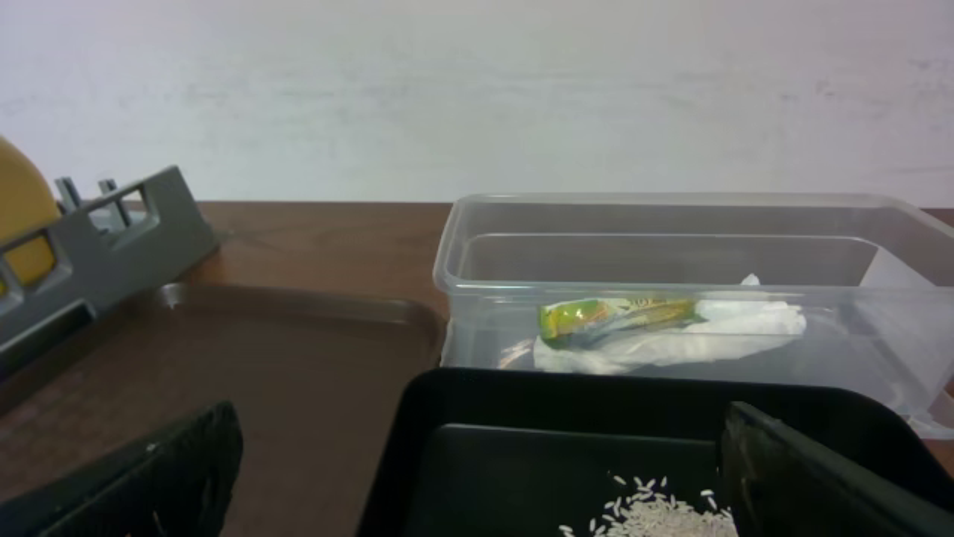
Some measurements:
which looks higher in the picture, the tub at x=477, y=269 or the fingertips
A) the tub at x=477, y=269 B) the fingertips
A
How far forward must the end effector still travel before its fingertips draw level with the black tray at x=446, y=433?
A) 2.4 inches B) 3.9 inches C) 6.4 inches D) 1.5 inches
C
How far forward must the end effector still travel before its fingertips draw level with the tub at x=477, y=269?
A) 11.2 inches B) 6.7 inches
A
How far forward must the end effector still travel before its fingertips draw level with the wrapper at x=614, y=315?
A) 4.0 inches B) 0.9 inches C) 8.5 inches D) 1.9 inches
C
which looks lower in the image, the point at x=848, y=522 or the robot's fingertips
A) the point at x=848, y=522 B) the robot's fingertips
A
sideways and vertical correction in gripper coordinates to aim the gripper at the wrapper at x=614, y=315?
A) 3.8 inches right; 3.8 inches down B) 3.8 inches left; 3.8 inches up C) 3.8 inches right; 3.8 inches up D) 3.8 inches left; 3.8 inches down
A
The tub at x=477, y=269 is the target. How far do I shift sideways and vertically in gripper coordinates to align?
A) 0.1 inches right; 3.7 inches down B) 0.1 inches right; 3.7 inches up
A
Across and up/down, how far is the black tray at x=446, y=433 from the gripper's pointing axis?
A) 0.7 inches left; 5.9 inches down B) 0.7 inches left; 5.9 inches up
A
